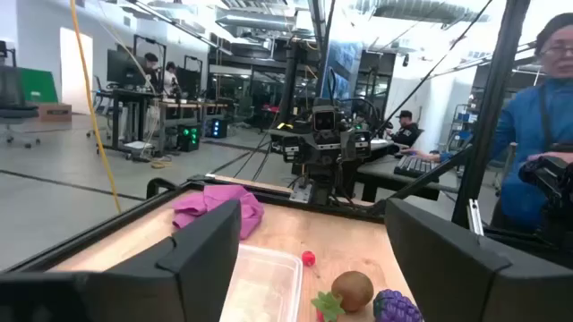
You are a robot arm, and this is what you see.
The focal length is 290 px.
Moving straight along its axis, the tool tip reaches the level of the container at (263, 294) after 23 centimeters.
Relative to where the gripper currently aims, the container at (263, 294) lies 5 centimeters to the left and 26 centimeters down.
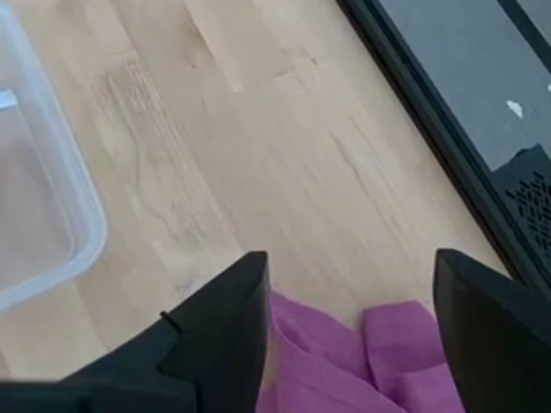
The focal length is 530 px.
Moving straight along its axis, the tool tip reaches the level of the magenta cloth at (360, 408) after 12 centimeters.
Relative to where the gripper currently aims, the magenta cloth at (360, 408) lies 2 centimeters to the right and 15 centimeters down.
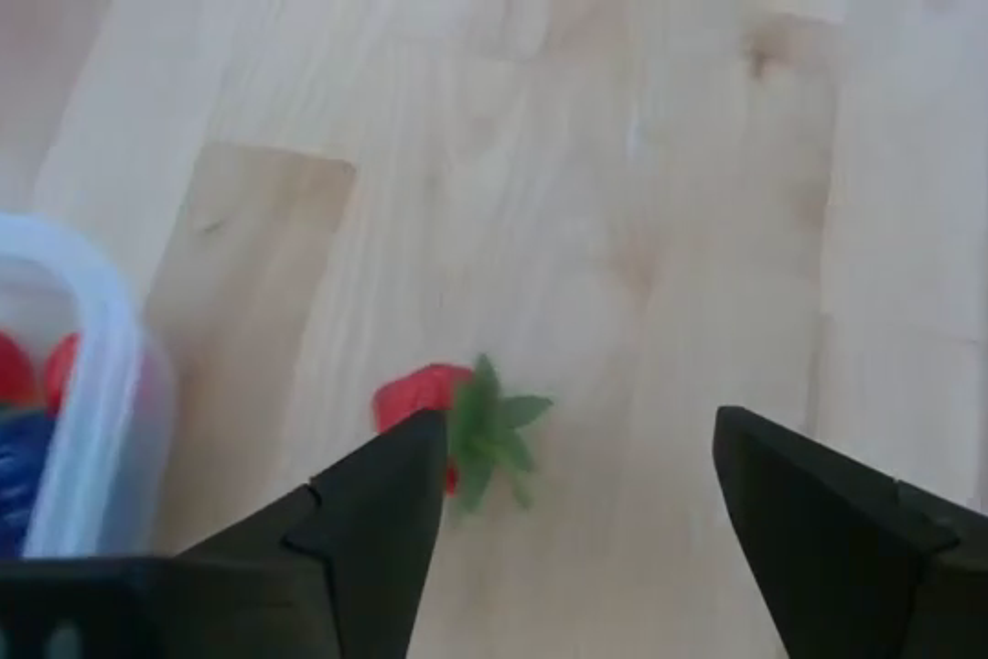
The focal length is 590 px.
Moving straight along its axis, the tool tip reaches the level of the red strawberry at (423, 390) after 5 centimeters.
